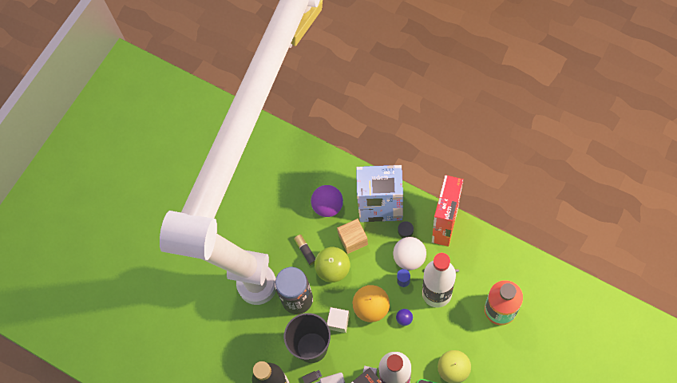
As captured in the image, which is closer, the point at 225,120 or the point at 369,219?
the point at 225,120

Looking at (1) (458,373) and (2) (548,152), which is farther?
(2) (548,152)

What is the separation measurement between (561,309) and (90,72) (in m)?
1.14

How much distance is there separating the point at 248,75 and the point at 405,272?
0.58m

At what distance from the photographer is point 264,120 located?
213.4 cm

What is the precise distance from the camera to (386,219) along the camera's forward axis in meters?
2.03

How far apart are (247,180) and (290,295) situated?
0.34m

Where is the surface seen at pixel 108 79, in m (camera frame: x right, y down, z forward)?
(-0.516, -0.251, 2.191)

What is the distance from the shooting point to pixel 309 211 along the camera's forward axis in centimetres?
205.4

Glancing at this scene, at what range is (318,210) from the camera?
2004mm

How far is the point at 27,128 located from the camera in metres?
2.06

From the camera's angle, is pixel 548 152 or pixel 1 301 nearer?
pixel 1 301

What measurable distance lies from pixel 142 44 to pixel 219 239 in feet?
5.33

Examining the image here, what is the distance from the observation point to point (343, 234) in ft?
6.50

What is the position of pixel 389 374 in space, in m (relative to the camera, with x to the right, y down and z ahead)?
(0.094, 0.334, 1.785)

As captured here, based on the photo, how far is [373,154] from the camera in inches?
111.06

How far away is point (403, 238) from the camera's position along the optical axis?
196.8cm
